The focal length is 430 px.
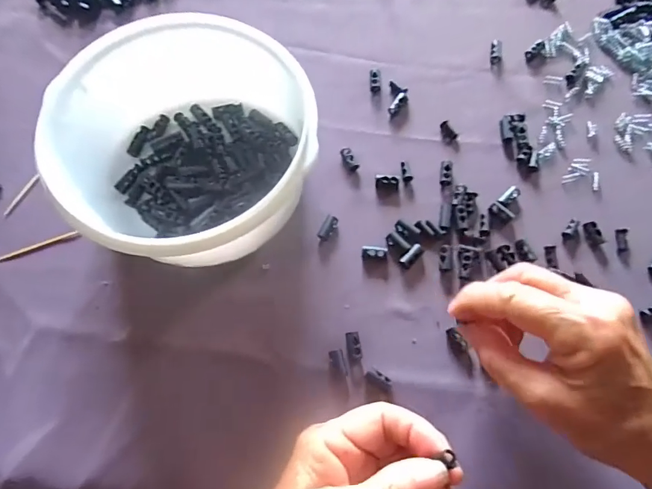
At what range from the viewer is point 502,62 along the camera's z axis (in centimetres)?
35.6

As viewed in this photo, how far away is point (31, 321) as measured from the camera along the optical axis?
0.292m

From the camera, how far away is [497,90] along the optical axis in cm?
34.8

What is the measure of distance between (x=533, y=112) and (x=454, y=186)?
0.314 feet

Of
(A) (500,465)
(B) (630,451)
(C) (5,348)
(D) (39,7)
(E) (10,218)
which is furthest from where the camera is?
(D) (39,7)

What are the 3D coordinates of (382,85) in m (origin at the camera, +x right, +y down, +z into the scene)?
(0.047, -0.131, 0.350)

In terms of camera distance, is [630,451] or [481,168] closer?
[630,451]

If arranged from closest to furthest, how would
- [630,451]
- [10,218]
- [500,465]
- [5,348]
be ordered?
[630,451], [500,465], [5,348], [10,218]

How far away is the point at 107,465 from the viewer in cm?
26.2

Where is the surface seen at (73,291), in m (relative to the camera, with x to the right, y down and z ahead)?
(-0.174, 0.033, 0.299)

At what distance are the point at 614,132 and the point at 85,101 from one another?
0.391 meters

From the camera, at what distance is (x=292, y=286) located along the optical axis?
30.1 cm

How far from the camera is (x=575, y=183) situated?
32.1 centimetres

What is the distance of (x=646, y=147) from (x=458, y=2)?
0.649 feet

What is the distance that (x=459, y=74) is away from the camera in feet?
1.161

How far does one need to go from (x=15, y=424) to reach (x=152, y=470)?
89 millimetres

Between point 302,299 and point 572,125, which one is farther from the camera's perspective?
point 572,125

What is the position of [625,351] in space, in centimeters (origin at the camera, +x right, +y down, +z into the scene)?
(13.2, 4.7, 18.4)

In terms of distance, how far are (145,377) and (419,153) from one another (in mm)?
251

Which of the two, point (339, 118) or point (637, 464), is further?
point (339, 118)

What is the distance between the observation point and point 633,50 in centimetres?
35.0

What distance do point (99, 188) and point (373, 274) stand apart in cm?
20.1

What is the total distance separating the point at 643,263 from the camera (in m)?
0.298
